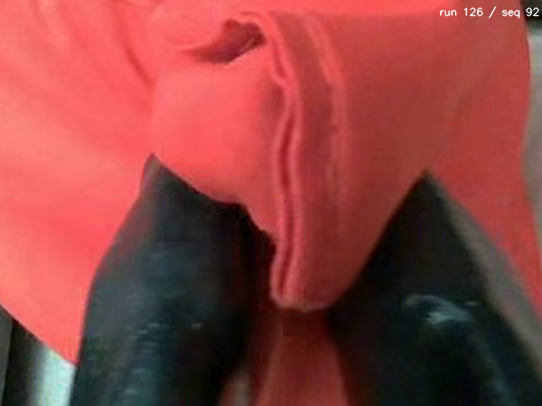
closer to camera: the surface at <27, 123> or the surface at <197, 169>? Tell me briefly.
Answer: Going with the surface at <197, 169>.
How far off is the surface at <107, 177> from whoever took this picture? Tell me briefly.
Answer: Estimated at 4.4 in.
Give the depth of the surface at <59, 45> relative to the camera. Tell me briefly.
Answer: I'd estimate 4.6 in.
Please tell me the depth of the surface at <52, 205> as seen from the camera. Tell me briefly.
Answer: I'd estimate 4.7 in.
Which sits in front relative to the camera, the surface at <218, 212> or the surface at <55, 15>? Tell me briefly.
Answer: The surface at <218, 212>, I think.
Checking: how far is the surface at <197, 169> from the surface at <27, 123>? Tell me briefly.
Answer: Just about 2.9 in.
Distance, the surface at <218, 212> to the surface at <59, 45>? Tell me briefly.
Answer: Around 2.9 in, point to point.
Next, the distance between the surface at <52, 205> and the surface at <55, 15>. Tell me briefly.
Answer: I'd say 1.6 in.
